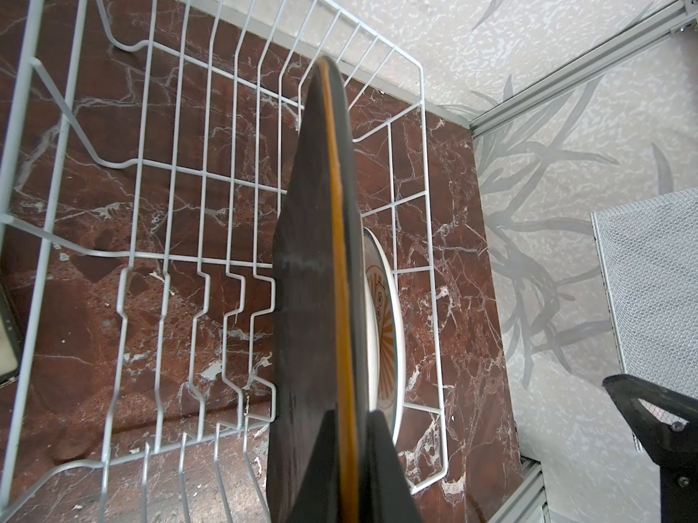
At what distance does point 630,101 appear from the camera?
50.2 cm

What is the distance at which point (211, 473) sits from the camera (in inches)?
10.95

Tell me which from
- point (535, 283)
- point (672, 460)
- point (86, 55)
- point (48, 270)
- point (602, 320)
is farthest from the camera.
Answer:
point (535, 283)

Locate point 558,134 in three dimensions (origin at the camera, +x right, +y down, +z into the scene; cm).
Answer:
(43.1, -24.5, 59.0)

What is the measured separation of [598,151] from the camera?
539mm

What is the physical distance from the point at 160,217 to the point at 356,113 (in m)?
0.31

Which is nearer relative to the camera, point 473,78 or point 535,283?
point 473,78

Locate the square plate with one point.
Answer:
[310, 317]

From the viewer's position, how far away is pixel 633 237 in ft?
1.58

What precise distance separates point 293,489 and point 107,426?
0.18 meters

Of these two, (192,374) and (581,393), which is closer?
(192,374)

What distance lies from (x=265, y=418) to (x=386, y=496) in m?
0.29

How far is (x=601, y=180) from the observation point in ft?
1.76

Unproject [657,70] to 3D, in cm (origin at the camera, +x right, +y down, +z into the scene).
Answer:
(51.4, -29.8, 47.4)

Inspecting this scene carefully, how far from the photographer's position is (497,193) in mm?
691

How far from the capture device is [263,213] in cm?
34.3

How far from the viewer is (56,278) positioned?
0.24 meters

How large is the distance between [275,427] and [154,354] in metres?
0.13
